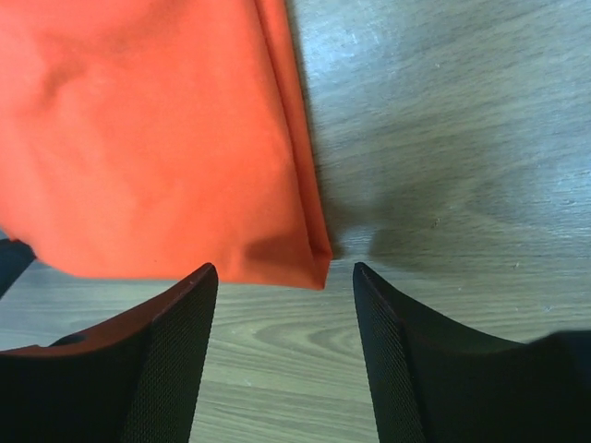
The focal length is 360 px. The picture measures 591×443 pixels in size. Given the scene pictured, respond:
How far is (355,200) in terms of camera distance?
14.9cm

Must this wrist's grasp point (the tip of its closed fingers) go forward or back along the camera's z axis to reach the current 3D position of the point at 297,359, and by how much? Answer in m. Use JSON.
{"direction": "forward", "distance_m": 0.056}

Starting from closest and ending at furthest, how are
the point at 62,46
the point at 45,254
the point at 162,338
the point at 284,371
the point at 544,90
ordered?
1. the point at 162,338
2. the point at 544,90
3. the point at 62,46
4. the point at 284,371
5. the point at 45,254

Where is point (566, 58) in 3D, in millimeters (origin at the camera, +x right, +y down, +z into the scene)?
(78, -48, 104)

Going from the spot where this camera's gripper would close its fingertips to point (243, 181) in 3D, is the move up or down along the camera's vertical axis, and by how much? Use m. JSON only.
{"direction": "up", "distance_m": 0.037}

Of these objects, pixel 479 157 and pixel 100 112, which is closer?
pixel 479 157

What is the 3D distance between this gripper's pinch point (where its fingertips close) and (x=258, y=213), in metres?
0.028

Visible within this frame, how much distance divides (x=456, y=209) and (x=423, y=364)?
0.280 feet

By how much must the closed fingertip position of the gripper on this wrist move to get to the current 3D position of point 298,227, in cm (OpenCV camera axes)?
(0.6, -1.8, 0.1)

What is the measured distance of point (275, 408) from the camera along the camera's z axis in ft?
0.766

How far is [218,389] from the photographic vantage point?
0.251 meters

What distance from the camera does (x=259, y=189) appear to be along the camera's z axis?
0.152 metres

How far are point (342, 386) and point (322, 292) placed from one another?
0.205 feet

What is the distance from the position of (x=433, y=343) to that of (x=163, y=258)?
0.160 m

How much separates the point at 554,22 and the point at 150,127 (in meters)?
0.151

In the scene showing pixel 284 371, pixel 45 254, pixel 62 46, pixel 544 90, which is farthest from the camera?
pixel 45 254

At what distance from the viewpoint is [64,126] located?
6.96 inches

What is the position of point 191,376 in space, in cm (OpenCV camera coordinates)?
(-3.3, 4.7, 11.1)

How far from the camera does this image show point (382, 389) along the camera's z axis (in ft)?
0.312

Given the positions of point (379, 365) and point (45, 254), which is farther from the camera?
point (45, 254)

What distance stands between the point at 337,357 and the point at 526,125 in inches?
5.46

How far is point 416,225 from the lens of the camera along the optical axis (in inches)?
5.64

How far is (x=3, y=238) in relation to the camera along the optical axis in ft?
0.869

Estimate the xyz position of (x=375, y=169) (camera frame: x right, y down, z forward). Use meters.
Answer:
(0.030, -0.021, 0.140)

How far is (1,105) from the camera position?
180 mm

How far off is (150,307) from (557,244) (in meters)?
0.135

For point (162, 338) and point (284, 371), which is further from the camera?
point (284, 371)
